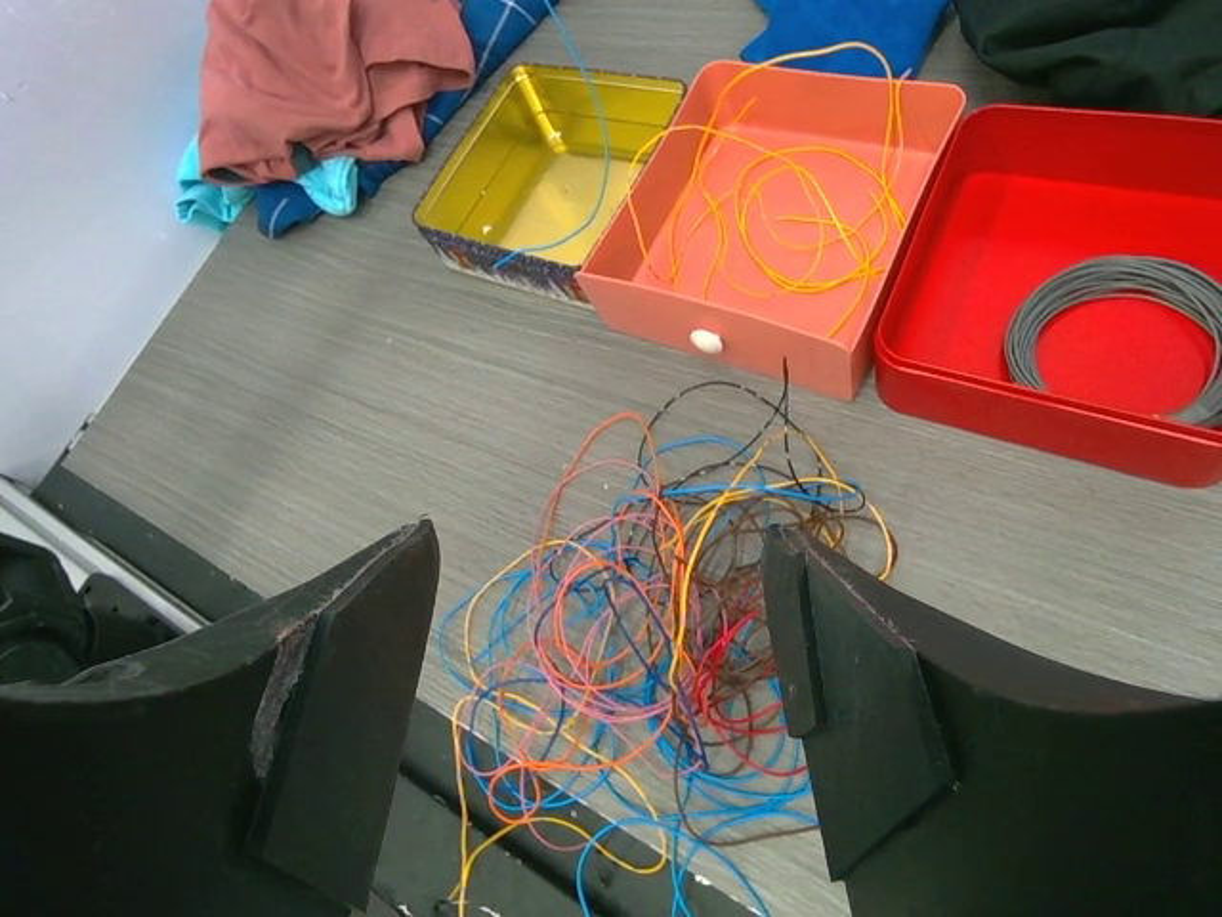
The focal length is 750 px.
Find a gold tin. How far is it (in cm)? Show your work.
Location: (520, 186)
Opposite edges: (491, 278), (584, 77)
Size in the image = sqrt((584 - 491)^2 + (278 - 77)^2) = 221 px
Physical size: about 17.9 cm
Distance = focal length * physical size / size in the image = 750 * 17.9 / 221 = 60.7 cm
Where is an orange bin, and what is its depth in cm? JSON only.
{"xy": [753, 239], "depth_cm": 52.8}
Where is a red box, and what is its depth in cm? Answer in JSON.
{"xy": [1041, 190], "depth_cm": 46.9}
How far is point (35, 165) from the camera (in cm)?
64.7
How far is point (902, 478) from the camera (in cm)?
42.9
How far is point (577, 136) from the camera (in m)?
0.623
